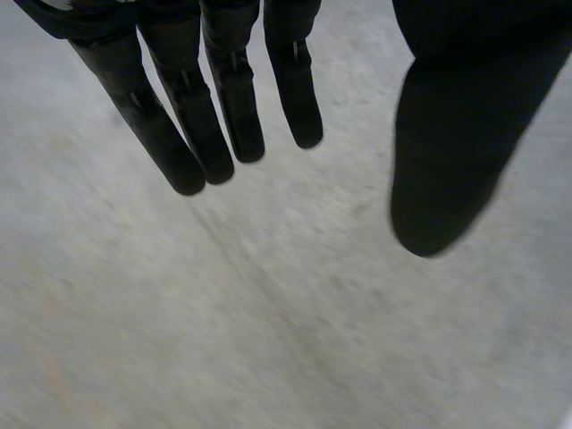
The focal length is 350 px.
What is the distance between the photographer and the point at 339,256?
0.71 meters

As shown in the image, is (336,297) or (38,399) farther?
(336,297)

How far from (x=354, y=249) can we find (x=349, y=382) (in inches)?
9.85

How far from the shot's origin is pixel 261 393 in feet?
1.97

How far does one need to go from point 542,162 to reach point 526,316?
383 millimetres

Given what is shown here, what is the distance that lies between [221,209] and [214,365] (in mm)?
283

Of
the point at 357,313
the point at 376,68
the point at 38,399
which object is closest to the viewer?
the point at 38,399

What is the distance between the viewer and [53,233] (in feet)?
1.98

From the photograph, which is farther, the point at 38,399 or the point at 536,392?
the point at 536,392

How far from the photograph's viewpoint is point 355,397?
63.2cm

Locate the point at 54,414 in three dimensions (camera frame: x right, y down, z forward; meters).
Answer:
(-0.341, 0.289, 0.511)

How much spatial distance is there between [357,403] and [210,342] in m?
0.29

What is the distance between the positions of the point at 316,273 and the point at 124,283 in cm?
35.1

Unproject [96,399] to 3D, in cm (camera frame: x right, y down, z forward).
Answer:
(-29.1, 27.7, 53.0)

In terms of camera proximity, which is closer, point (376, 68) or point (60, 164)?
point (60, 164)

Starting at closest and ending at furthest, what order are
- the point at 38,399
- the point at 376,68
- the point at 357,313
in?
the point at 38,399, the point at 357,313, the point at 376,68

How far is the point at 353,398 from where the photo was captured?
630mm

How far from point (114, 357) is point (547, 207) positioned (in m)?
0.97

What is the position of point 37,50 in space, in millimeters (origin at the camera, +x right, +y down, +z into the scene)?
(-520, -348, 724)

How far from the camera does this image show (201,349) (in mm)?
602

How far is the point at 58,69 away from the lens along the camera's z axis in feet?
2.35

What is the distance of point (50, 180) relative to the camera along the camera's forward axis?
2.084ft

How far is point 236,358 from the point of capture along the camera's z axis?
0.61 meters
